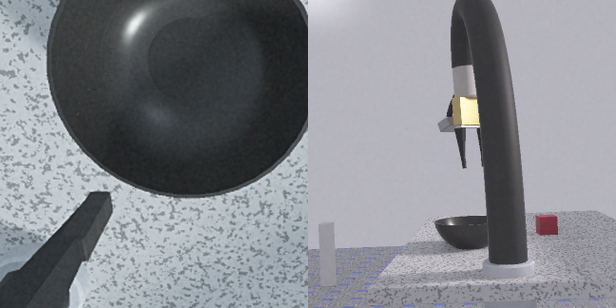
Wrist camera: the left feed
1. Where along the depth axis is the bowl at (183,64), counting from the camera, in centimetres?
Its depth is about 26.4 centimetres.
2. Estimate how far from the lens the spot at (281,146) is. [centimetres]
It's about 22.9 centimetres away.
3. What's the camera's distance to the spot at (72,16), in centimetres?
Close to 21.9 centimetres.
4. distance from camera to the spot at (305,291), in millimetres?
355 millimetres or so.
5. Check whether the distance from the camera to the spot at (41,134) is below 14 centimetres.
No.
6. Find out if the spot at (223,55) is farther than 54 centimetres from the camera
No.
